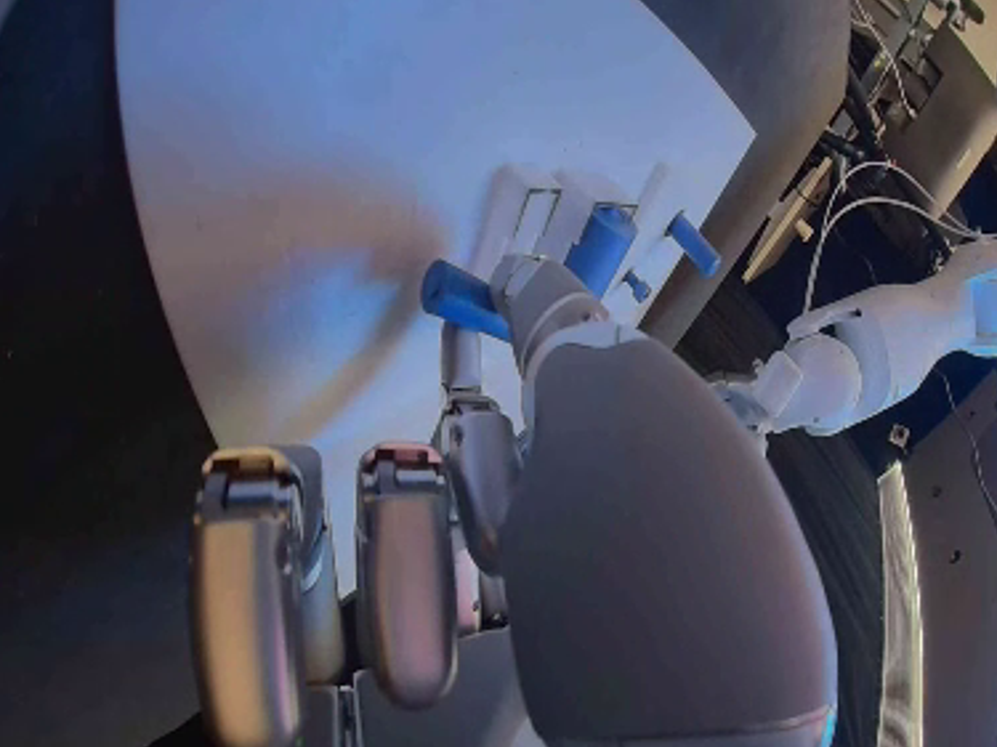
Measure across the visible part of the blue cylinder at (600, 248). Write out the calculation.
True size ≈ 2.1 cm
Edge pixels: (580, 237), (622, 260)
Apparent size = sqrt((622 - 580)^2 + (260 - 237)^2) = 48 px
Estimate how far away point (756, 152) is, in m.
0.291
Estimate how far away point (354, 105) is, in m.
0.069
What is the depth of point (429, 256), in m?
0.121
